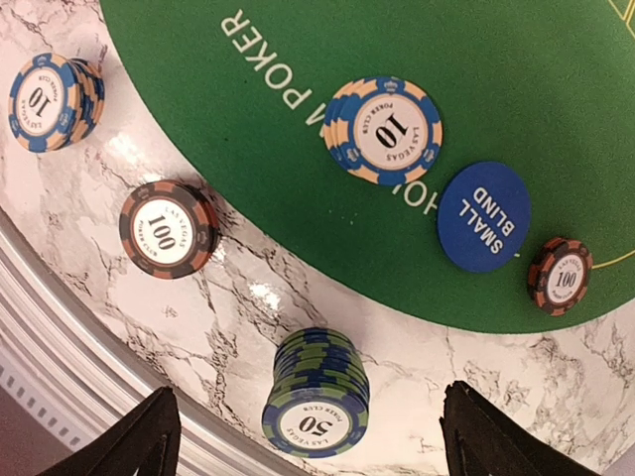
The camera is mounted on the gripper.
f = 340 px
right of the claw: the chip near 561,268? True or false?
=> True.
Can you confirm the blue button disc lies to the right of the end effector? True or false?
=> True.
Along the viewing direction, how far away is the blue button disc (metres)?
=> It's about 0.133 m away.
